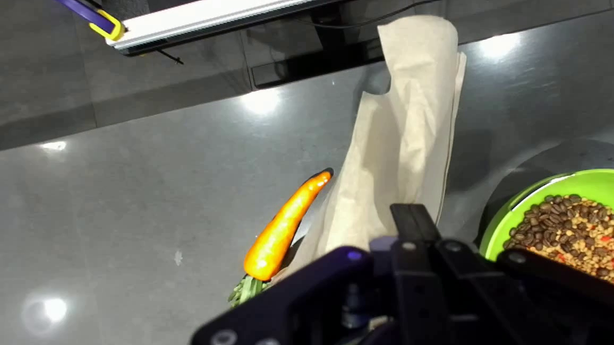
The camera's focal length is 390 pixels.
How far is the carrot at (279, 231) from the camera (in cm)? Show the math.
True size ≈ 12.4 cm
Endpoints: (254, 277), (311, 176)
Apparent size = √((311 - 254)² + (277 - 176)²) = 116 px
Depth = focal length · true size / apparent size = 390 · 12.4 / 116 = 41.7 cm
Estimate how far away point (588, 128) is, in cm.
40.9
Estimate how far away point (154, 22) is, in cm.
52.6
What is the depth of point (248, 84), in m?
1.335
